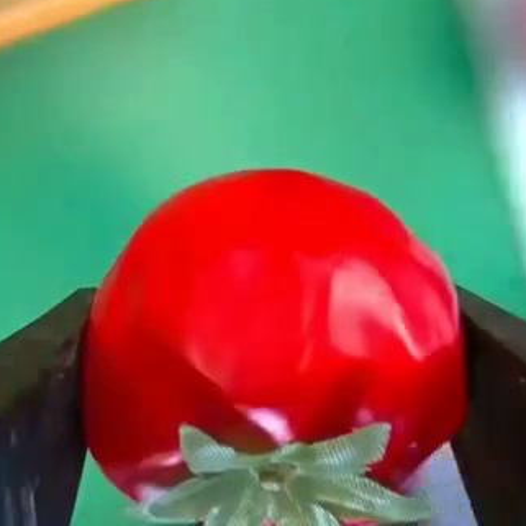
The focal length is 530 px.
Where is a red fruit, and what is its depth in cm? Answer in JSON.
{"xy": [272, 336], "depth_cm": 7.0}
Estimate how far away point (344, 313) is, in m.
0.071
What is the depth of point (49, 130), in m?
0.212
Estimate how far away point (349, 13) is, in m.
0.231
